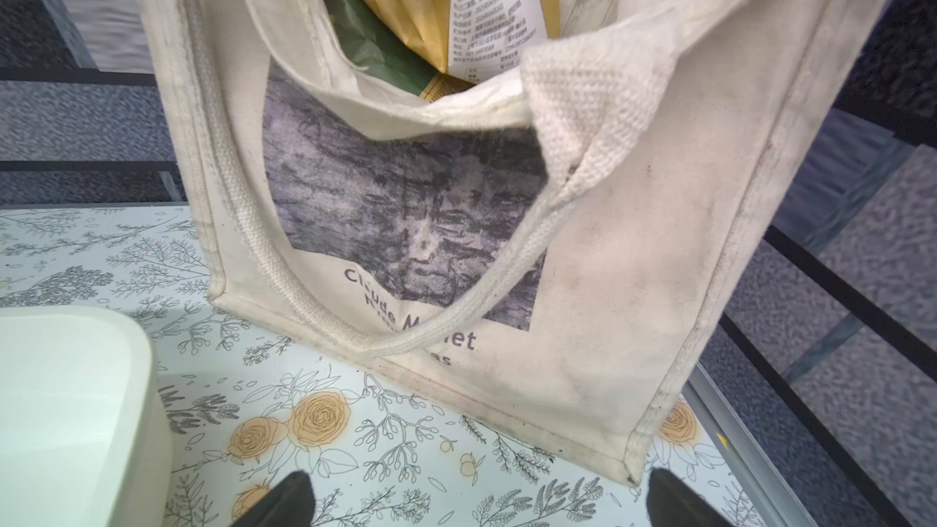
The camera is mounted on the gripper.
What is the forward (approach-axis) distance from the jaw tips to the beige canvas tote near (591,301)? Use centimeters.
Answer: The beige canvas tote near (591,301) is 11 cm ahead.
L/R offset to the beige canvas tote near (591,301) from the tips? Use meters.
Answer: Close to 0.06 m to the right.
